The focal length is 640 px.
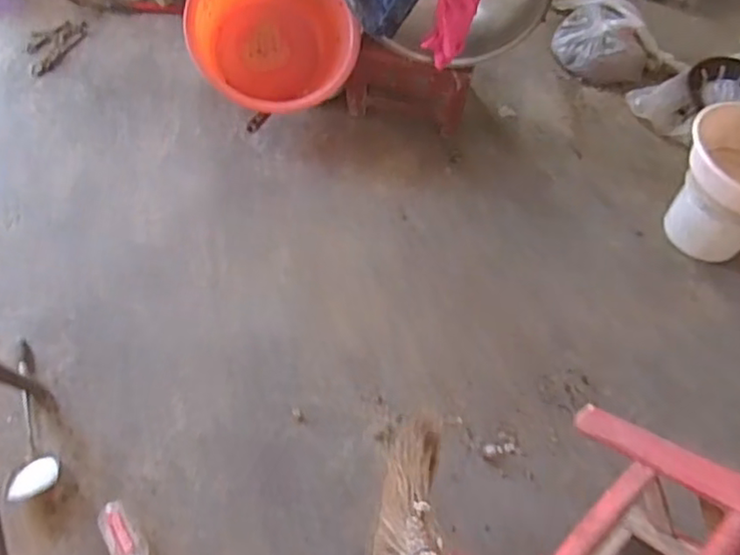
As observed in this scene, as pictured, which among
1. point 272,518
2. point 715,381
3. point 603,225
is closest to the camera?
point 272,518

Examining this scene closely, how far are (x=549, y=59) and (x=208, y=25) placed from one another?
3.466 ft

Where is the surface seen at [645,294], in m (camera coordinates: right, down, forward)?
(0.627, 0.030, 1.551)

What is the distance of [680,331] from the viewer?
1.493 metres

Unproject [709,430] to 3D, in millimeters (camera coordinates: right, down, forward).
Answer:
(684, 298, 1418)

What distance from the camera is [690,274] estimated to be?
159.4 cm

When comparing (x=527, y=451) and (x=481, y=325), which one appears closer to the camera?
(x=527, y=451)

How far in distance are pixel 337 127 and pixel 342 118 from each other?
0.029 m

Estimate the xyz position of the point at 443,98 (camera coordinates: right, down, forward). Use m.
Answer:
(0.189, -0.469, 1.637)

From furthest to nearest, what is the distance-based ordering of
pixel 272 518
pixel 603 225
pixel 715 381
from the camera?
pixel 603 225 > pixel 715 381 > pixel 272 518

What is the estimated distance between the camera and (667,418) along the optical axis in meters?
1.428

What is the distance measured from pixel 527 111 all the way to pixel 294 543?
4.228 ft

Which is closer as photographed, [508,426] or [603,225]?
[508,426]

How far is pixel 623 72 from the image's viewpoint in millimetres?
1928

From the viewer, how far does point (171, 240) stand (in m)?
1.557

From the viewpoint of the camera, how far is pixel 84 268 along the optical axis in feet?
4.988

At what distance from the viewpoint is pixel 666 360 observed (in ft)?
4.789

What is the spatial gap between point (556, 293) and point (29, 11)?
180.8 cm

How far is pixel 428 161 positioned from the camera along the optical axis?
175.1cm

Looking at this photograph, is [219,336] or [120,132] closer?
[219,336]

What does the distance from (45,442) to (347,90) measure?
113.1 centimetres

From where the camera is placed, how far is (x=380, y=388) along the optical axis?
1.431 meters

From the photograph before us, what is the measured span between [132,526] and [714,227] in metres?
1.374
